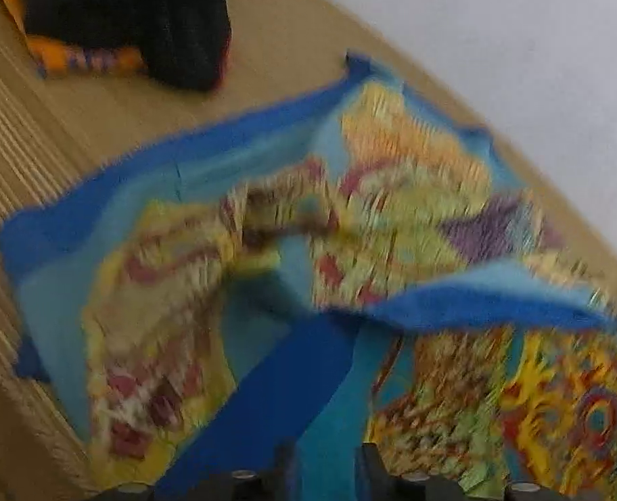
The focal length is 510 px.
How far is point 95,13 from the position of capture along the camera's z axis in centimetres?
35.9

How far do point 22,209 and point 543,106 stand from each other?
2.527 ft

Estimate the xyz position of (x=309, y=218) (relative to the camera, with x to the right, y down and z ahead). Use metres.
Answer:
(0.001, -0.021, 0.341)

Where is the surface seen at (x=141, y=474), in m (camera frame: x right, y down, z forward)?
(-0.073, 0.094, 0.196)

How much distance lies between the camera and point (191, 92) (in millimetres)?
426

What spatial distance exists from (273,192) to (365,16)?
680 mm

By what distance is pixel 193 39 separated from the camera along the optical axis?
1.341ft

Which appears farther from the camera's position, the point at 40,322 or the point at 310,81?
the point at 310,81

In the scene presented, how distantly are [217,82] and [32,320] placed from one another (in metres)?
0.286

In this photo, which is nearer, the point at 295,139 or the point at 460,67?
the point at 295,139

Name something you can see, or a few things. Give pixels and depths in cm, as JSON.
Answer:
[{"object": "large cloth", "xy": [261, 231], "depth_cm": 31.0}, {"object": "white wall", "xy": [599, 21], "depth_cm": 64.6}]

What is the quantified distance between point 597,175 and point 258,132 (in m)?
0.610

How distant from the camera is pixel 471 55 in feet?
2.600

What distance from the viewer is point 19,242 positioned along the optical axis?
0.808ft

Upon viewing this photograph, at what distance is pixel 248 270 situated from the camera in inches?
11.19

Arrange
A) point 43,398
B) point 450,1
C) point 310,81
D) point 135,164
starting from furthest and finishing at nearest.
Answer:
point 450,1 > point 310,81 > point 135,164 > point 43,398

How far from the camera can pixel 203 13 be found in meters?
0.422

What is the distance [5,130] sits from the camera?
29.7cm
